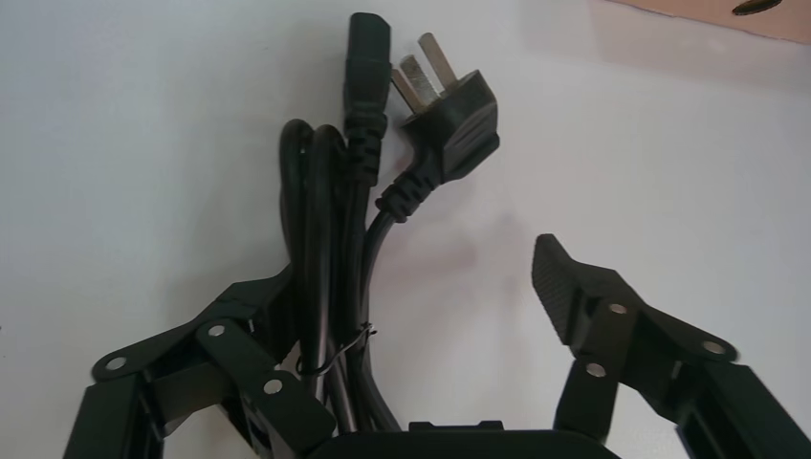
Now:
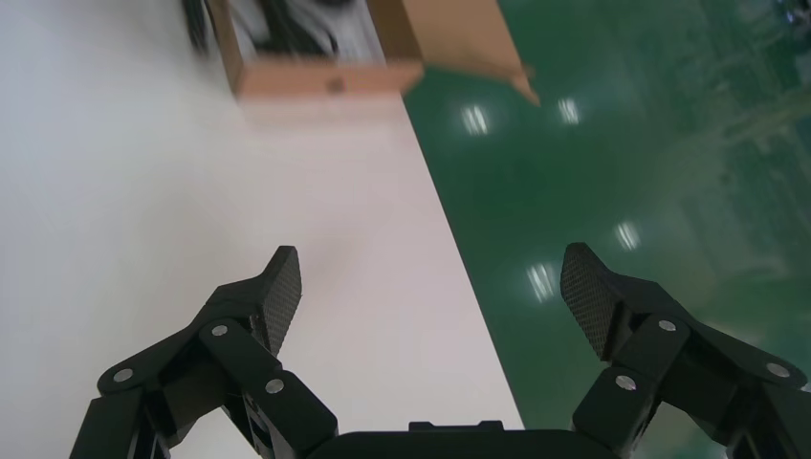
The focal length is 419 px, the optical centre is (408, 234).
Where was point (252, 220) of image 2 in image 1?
[571, 204]
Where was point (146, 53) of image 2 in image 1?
out of view
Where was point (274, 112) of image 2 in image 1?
[632, 25]
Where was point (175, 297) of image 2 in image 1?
[448, 312]
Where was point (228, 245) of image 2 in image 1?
[532, 239]
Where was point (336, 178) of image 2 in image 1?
[691, 160]
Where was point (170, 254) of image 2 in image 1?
[456, 237]
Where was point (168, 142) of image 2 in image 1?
[487, 39]
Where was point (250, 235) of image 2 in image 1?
[563, 229]
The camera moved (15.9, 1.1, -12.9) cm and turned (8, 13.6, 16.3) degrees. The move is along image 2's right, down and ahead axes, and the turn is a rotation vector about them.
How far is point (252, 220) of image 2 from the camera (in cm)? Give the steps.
Same point in image 1: (571, 204)
Lens distortion: small
Without the rotation = (571, 204) rotated by (-8, -13.6, -16.3) degrees = (459, 234)
Disparity in x = 459 − 252 = 207 px
Pixels from centre = 459 − 408 = 51 px
Depth = (focal length × move right − pixels from centre × move ahead) ÷ disparity = (419 × 15.9 − 51 × (-12.9)) ÷ 207 = (6662.1 − (-657.9)) ÷ 207 = 7320 ÷ 207 = 35.4 cm
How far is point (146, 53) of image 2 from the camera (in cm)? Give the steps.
Same point in image 1: out of view, so can't triangulate
Depth ≈ 34.2 cm
